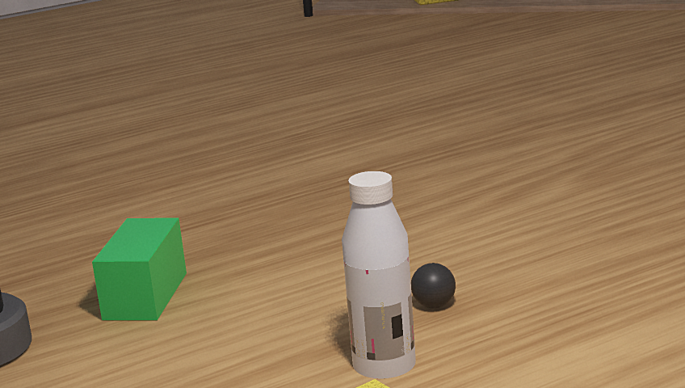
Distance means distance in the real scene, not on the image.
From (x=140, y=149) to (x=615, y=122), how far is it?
53.7cm

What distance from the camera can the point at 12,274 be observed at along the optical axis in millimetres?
1106

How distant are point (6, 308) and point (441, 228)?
0.40 metres

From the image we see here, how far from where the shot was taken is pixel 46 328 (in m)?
1.00

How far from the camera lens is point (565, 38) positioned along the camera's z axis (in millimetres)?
1704

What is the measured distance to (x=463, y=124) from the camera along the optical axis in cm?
139.6

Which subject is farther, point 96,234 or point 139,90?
point 139,90

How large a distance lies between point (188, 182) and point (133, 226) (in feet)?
0.82

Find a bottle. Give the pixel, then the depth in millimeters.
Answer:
[377,280], 853 millimeters

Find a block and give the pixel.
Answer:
(140,269)

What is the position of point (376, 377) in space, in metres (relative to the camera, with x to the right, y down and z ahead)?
(0.025, 0.133, 0.883)

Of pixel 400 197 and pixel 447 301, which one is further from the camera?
pixel 400 197

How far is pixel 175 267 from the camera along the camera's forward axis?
1.05m

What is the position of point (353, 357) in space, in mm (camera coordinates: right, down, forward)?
(8, 120, 894)

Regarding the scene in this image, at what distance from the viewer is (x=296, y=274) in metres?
1.06

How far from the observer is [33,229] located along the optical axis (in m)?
1.20

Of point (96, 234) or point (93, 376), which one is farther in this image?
point (96, 234)

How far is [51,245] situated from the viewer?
1.16 metres

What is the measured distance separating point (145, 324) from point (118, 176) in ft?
1.20
